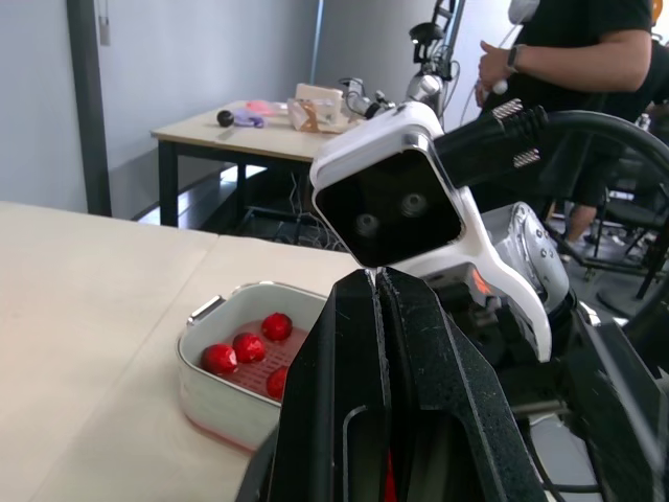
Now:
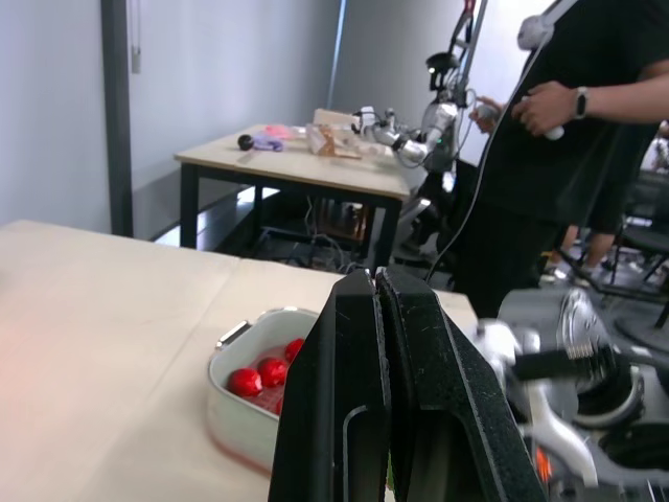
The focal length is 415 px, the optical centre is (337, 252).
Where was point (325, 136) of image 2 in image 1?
[307, 111]
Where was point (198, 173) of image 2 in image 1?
[176, 150]
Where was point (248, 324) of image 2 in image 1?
[221, 299]
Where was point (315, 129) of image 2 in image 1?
[296, 104]
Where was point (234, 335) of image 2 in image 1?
[206, 310]
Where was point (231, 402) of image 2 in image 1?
[205, 379]
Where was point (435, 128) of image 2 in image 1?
[414, 100]
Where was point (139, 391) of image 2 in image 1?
[110, 371]
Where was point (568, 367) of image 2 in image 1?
moved
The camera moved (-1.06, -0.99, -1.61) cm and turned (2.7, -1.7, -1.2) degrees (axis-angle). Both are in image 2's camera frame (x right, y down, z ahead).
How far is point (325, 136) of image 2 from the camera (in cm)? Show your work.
In image 1: (307, 111)
Lens distortion: small
Corrected for the turn = (307, 111) rotated by (-2.7, 1.7, 1.2) degrees = (322, 132)
Disparity in y = 132 − 136 = -4 px, too small to triangulate
Depth ≈ 159.9 cm
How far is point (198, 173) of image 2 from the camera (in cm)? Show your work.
In image 1: (176, 150)
Lens distortion: small
Corrected for the turn = (176, 150) rotated by (-2.7, 1.7, 1.2) degrees = (194, 168)
Disparity in y = 168 − 173 = -5 px, too small to triangulate
Depth ≈ 130.6 cm
